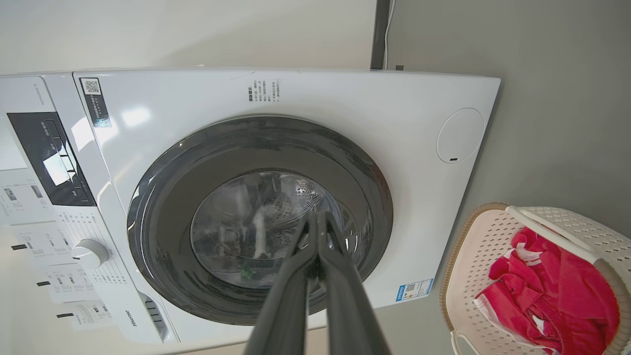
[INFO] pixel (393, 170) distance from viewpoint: 485 mm
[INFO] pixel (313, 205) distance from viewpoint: 494 mm
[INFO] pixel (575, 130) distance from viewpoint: 323 mm
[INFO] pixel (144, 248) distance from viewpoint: 406 mm
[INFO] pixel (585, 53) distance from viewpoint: 291 mm
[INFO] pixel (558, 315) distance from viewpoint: 338 mm
